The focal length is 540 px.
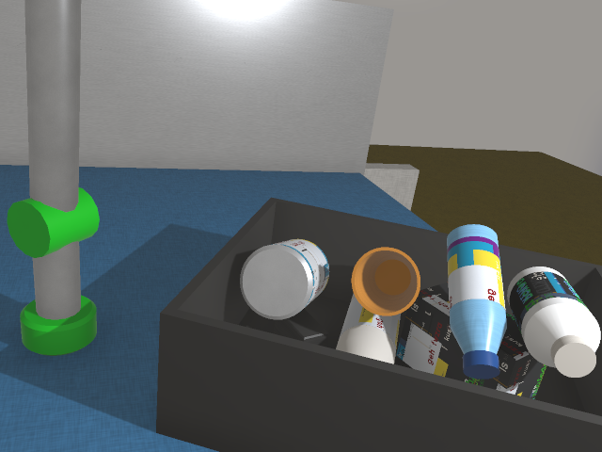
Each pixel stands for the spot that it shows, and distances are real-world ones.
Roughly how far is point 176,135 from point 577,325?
0.861 meters

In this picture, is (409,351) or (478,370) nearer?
(478,370)

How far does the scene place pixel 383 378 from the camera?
38.5 centimetres

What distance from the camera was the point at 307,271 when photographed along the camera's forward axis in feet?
1.688

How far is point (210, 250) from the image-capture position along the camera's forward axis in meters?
0.790

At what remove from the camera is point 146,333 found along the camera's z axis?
1.917ft

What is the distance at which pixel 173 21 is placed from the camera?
3.310ft

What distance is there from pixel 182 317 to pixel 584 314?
32.5cm

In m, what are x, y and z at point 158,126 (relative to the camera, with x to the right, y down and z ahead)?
(-0.287, -0.200, 1.078)

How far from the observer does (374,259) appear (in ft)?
1.826

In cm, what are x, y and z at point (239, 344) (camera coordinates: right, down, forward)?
(-4.7, 8.9, 40.4)

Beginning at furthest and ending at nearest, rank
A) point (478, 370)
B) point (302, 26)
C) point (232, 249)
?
point (302, 26)
point (232, 249)
point (478, 370)

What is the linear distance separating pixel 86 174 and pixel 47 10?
64.6 cm

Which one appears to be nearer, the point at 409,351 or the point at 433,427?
the point at 433,427

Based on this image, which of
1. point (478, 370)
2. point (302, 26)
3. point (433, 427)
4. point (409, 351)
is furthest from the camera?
point (302, 26)

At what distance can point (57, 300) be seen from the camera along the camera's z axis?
0.521m

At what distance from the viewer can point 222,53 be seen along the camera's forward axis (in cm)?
106.2

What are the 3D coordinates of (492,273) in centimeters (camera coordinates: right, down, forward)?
(17.7, 4.4, 49.5)

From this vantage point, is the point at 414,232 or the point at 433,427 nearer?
the point at 433,427

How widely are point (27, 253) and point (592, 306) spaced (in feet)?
1.931

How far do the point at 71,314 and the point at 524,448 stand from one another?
42.4 cm

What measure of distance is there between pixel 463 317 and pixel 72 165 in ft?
1.226

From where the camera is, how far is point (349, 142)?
123.5 centimetres
